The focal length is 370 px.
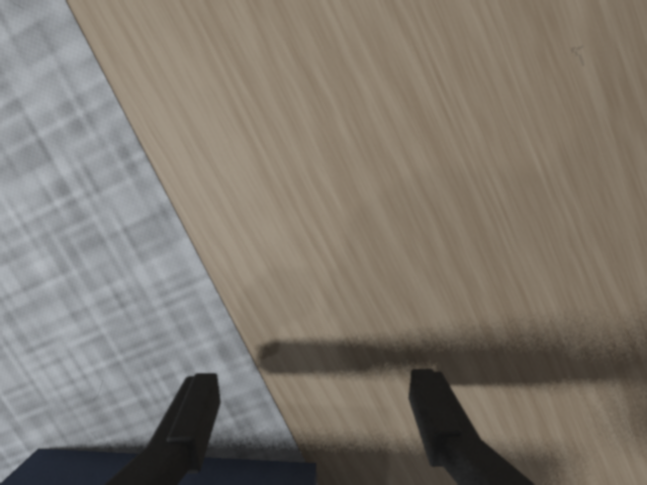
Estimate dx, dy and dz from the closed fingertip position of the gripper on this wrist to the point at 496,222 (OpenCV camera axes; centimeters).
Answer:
(5.6, -5.2, -0.5)

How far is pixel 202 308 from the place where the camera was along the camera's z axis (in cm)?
12.6

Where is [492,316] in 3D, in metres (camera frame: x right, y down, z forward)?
(0.055, 0.024, 0.119)

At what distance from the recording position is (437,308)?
0.392ft

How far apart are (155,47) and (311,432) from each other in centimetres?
13.7

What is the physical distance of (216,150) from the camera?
0.114 metres

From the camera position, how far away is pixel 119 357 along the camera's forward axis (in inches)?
5.23

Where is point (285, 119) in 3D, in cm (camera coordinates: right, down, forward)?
(-1.1, -3.7, 11.0)

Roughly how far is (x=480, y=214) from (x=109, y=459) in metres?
0.160

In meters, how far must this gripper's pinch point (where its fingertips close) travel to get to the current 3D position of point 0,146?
0.128

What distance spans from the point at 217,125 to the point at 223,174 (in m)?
0.015

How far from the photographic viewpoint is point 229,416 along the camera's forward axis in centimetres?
13.5

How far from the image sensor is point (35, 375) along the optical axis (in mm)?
138

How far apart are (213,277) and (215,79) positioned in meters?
0.062

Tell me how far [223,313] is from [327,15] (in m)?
0.098

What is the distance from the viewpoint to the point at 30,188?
0.121m

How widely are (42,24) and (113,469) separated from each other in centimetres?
15.1

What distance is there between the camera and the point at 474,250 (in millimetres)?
114

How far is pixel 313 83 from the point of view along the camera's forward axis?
10.7 cm

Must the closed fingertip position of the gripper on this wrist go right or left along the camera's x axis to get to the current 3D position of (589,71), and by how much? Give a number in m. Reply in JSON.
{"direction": "right", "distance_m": 0.076}

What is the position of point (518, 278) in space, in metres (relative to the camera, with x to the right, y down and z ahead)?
(0.061, 0.011, 0.115)
